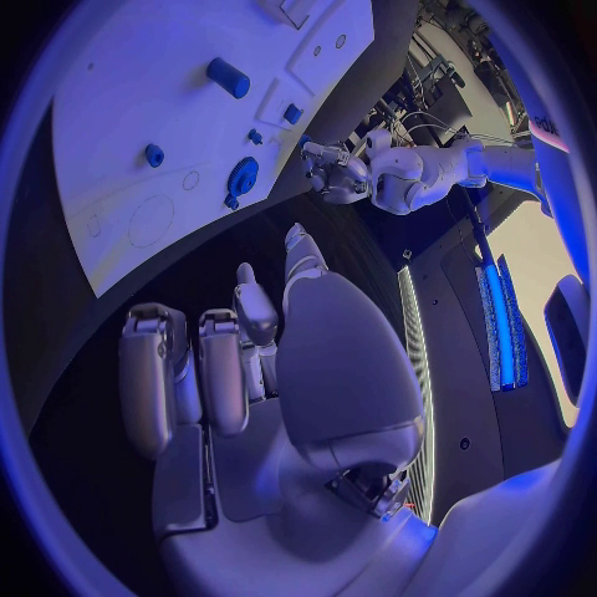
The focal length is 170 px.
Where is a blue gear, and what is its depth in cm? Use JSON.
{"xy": [243, 177], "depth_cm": 23.5}
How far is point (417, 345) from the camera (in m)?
1.503
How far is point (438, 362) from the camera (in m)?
1.195
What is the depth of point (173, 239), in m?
0.208
